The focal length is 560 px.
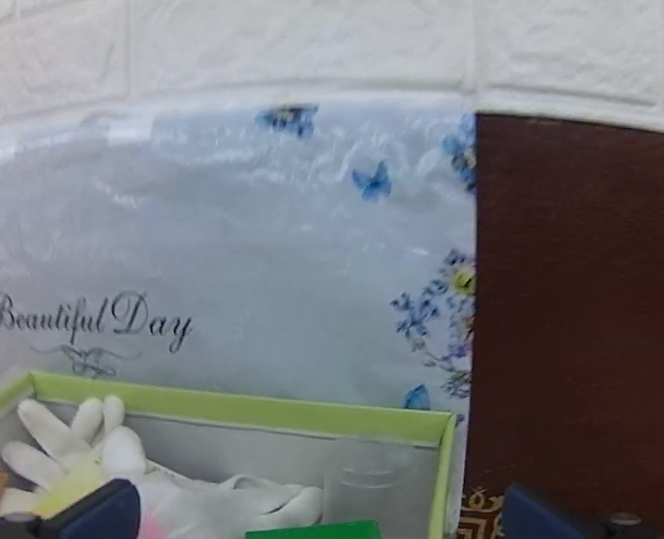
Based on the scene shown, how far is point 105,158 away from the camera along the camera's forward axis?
30.9 cm

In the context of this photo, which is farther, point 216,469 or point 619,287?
point 216,469

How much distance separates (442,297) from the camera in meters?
0.281

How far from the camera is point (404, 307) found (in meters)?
0.286

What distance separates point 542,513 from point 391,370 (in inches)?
7.66

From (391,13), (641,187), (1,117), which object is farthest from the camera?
(1,117)

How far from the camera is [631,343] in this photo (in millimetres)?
261

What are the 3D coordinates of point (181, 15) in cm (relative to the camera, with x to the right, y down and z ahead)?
(-8.7, -15.3, 30.5)

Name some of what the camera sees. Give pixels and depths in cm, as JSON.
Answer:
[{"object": "dark brown board", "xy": [646, 325], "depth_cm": 25.8}]

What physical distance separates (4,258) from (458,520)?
33.9 centimetres

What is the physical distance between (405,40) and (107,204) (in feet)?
0.624

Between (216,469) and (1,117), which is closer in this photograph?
(216,469)

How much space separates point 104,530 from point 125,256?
0.779 ft

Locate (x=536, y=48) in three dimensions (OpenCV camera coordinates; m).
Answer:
(0.105, -0.117, 0.266)

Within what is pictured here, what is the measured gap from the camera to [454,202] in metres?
0.270

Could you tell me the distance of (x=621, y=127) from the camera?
24.8 cm

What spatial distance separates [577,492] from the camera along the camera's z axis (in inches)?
11.14

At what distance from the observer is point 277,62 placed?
0.299 m
